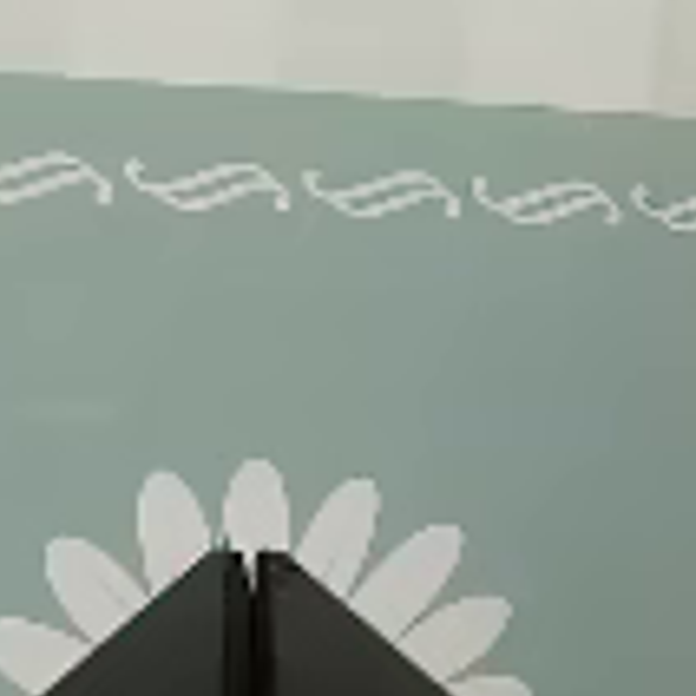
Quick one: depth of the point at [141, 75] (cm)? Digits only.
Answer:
29.6
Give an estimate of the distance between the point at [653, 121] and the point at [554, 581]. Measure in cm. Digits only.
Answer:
9.7
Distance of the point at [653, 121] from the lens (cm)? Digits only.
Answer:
32.7
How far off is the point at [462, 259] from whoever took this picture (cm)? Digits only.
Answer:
31.9
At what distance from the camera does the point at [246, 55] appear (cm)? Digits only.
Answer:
30.2
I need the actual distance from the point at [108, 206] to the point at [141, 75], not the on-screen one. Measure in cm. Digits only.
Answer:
2.5
